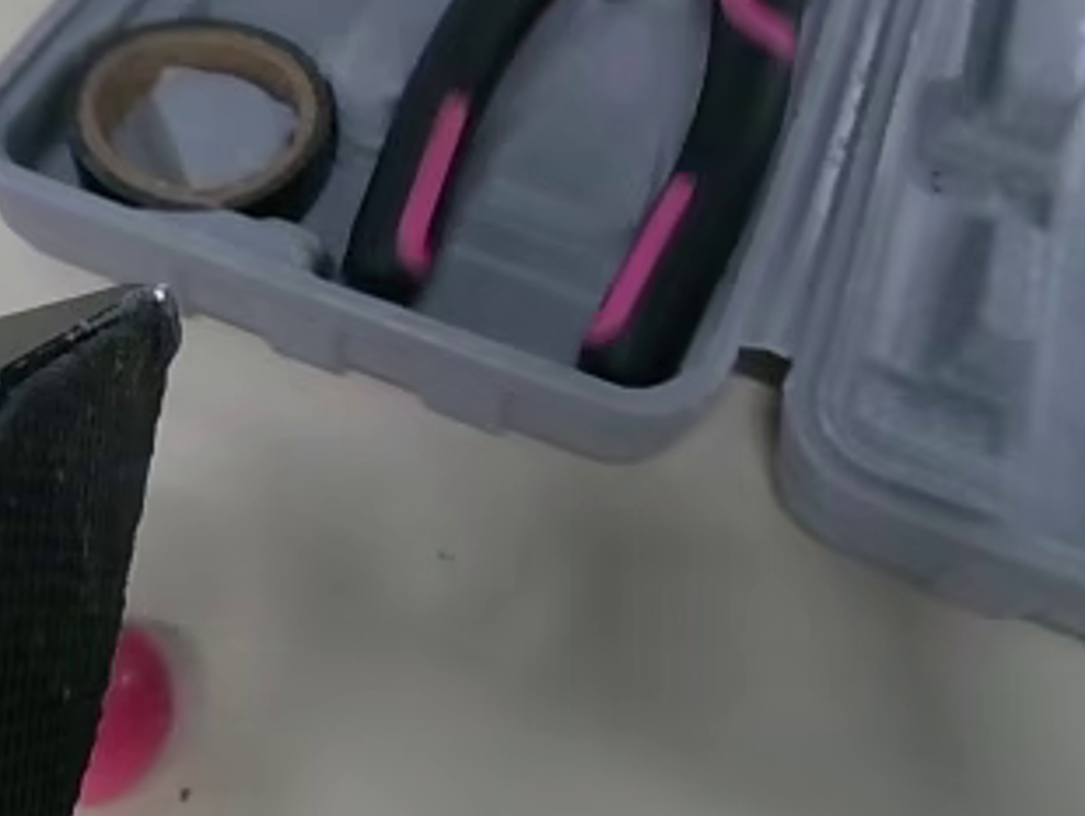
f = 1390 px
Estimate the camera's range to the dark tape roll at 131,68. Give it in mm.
229 millimeters
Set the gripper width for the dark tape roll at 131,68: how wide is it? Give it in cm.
4.1 centimeters
